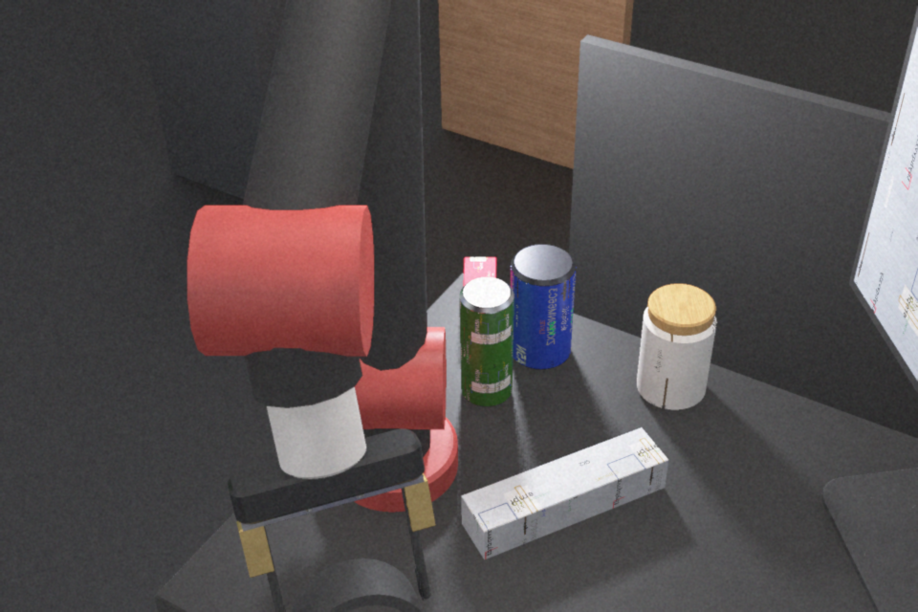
> Give me the range from the camera to the box at pixel (562, 492).
43.3 in
> distance camera the jar at pixel (676, 346)
46.2 in
> Range to the can at pixel (486, 341)?
46.4 in
> How far from the camera would you say pixel (455, 288) is?
54.7 in
> Quick one: depth of pixel (633, 609)?
41.3 in
> Please tell me the depth of pixel (560, 289) as seen from the camera.
47.8 in
> How far apart, point to point, are the jar at pixel (676, 346) and the box at pixel (562, 492)?
7.5 in
> how far between pixel (560, 289) and the can at pixel (486, 341)
3.8 in
